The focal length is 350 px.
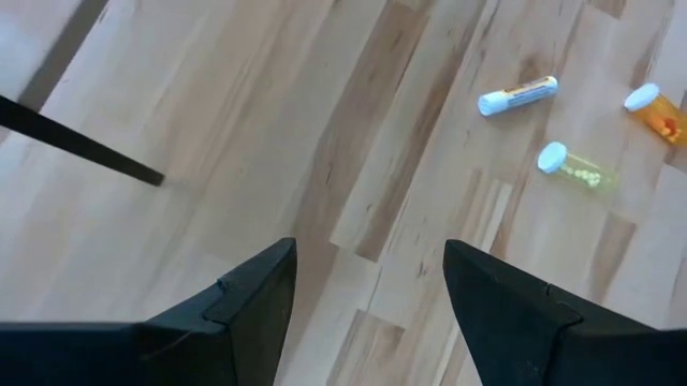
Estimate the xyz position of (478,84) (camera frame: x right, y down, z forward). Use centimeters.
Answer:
(12.3, -10.4, 32.2)

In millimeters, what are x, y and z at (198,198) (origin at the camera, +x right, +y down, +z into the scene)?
(-121, 2, 284)

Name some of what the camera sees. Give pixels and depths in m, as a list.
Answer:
- tube (519, 95): 0.307 m
- yellow-green bottle (575, 164): 0.321 m
- black shelf leg (79, 145): 0.177 m

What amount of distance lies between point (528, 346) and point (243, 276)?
60 mm

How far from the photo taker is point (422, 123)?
311 millimetres

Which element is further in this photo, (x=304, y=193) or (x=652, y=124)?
(x=652, y=124)

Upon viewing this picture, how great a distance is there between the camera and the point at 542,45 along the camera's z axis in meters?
0.33

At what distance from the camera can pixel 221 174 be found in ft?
0.94

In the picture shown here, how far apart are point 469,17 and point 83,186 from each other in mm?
370

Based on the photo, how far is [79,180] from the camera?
275mm

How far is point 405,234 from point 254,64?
19.6cm

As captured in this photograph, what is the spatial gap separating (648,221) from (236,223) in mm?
376

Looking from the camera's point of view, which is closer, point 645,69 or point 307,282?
point 307,282

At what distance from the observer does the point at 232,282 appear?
0.07m

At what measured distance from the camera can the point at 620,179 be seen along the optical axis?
1.068ft

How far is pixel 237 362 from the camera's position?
0.200ft

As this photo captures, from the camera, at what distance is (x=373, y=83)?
1.020 ft

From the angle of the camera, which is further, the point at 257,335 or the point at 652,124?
the point at 652,124
